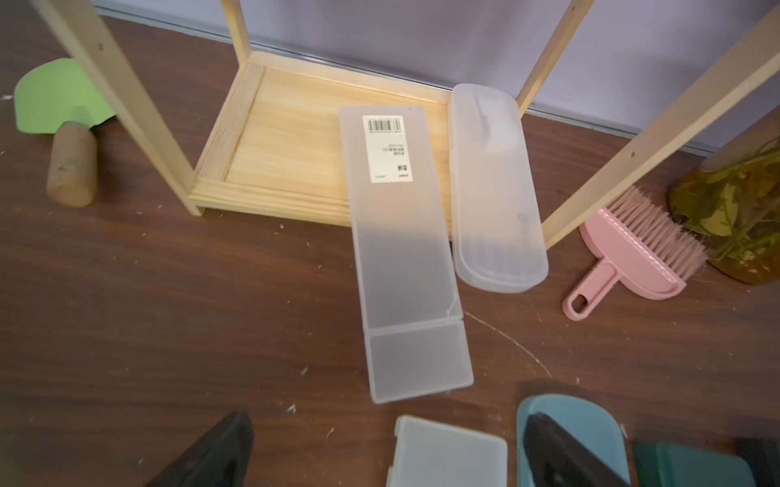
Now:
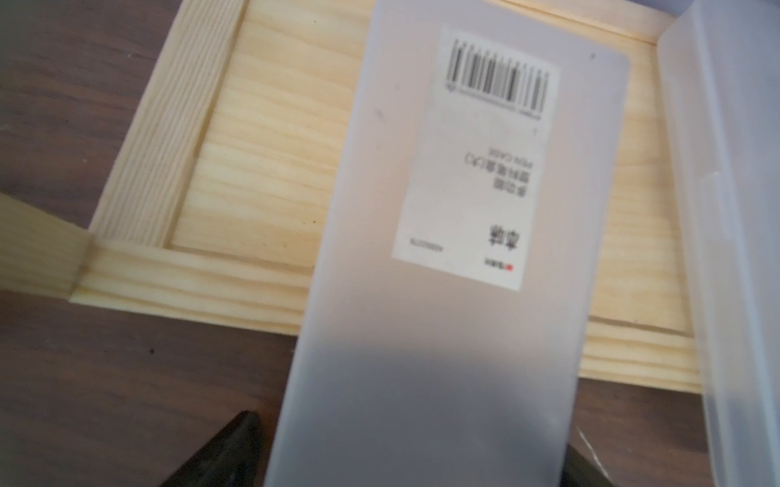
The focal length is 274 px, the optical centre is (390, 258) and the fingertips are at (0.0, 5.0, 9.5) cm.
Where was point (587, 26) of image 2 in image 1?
[413, 99]
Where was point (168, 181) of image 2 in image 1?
[225, 159]
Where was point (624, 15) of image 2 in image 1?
[432, 94]
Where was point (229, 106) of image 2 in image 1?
[248, 134]
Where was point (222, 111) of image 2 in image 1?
[245, 136]
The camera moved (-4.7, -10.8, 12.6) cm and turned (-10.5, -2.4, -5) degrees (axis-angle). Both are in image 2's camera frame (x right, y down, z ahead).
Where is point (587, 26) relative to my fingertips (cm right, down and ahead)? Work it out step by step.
In image 1: (413, 99)
Lens distortion: small
Corrected for the turn = (413, 99) rotated by (10.5, 2.4, 5) degrees = (447, 25)
Shift in x = 447 − 587 = -140 px
Pixels from centre = 447 − 390 = 57 px
Depth = (focal length × move right − pixels from centre × move ahead) ÷ shift = (274 × (-4.7) − 57 × 12.6) ÷ (-140) = (-1287.8 − 718.2) ÷ (-140) = -2006 ÷ (-140) = 14.3 cm
Right of the camera ≈ 10.3 cm
Down from the camera ≈ -11.4 cm
From the fingertips = (right, down, depth) − fingertips = (10.3, -11.4, 14.3) − (0.0, 5.0, 9.5) = (10.3, -16.4, 4.8) cm
Between the fingers? no
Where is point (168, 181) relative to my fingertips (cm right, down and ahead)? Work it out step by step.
In image 1: (225, 159)
Lens distortion: small, but non-square pixels can throw off triangulation
Depth ≈ 9.9 cm
Right of the camera ≈ -8.0 cm
Down from the camera ≈ -2.6 cm
From the fingertips = (right, down, depth) − fingertips = (-8.0, -2.6, 9.9) − (0.0, 5.0, 9.5) = (-8.0, -7.6, 0.4) cm
Between the fingers? no
